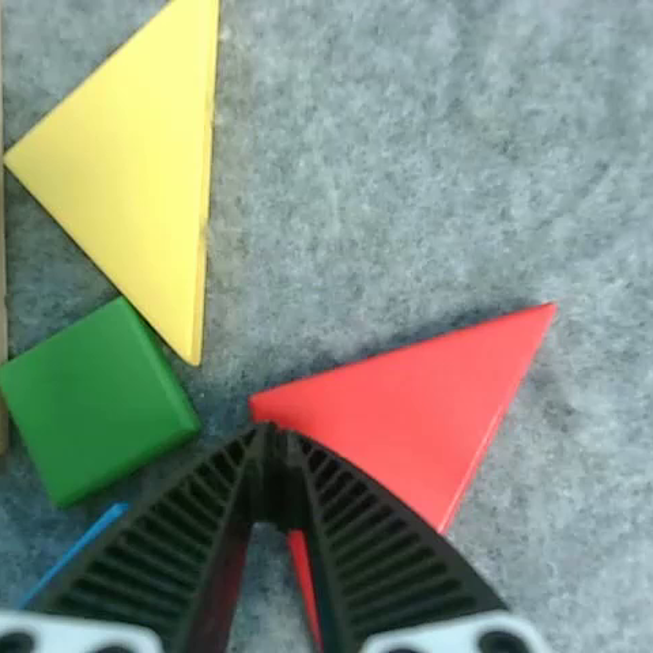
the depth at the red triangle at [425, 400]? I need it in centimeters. Depth: 12.7 centimeters.
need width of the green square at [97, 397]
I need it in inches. That'd be about 1.4 inches.
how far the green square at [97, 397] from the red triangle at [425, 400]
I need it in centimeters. Roughly 7.1 centimeters.
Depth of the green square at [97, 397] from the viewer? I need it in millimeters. Roughly 135 millimeters.
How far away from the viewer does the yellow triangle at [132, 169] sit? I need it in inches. About 5.6 inches from the camera.
